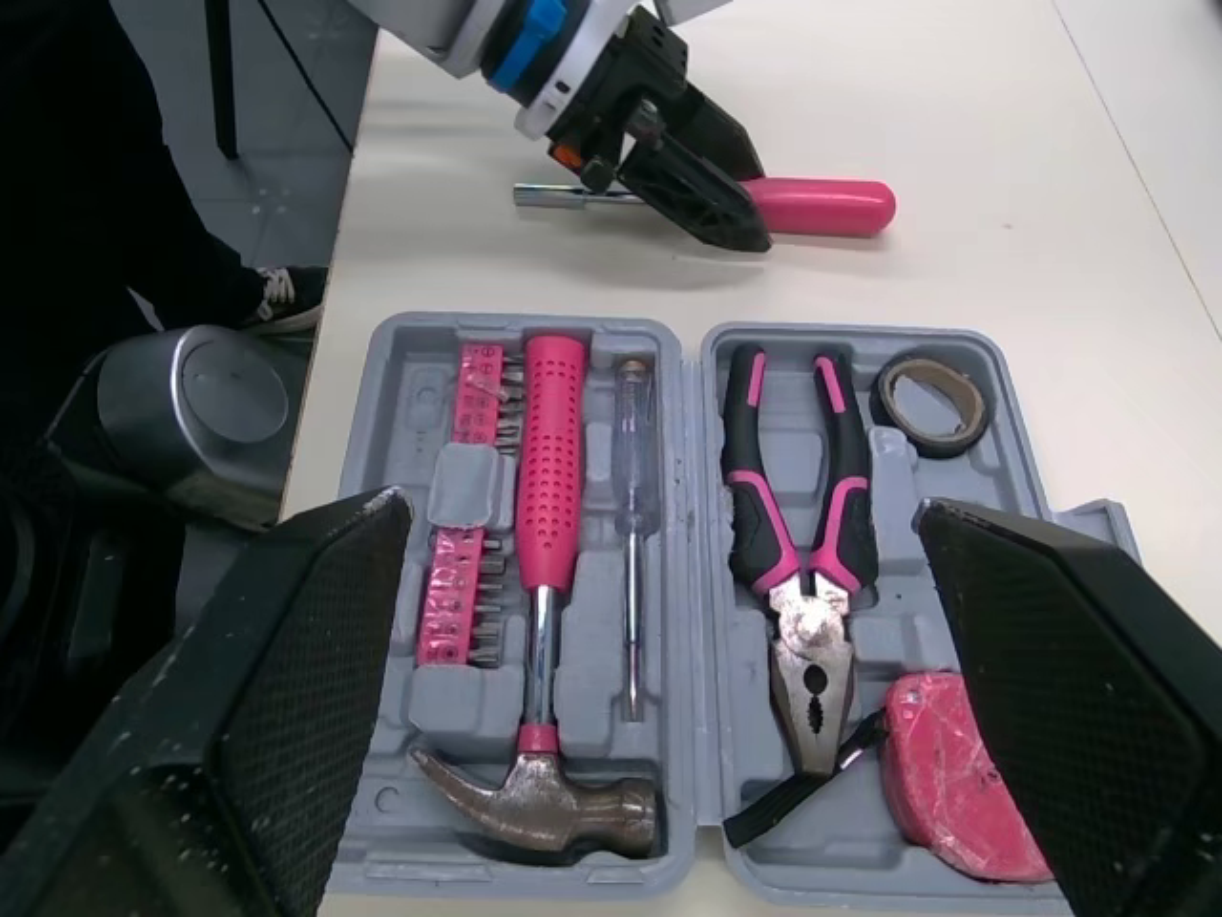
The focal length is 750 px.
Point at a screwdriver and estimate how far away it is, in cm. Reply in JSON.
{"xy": [634, 453], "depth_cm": 26.7}
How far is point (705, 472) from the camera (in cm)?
25.9
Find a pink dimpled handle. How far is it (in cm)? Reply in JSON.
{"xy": [548, 476], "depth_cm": 25.6}
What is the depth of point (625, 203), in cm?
34.6
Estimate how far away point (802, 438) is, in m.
0.279
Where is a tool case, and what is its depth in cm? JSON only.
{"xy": [711, 746], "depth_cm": 21.7}
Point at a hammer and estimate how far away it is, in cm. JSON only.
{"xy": [545, 812], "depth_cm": 20.7}
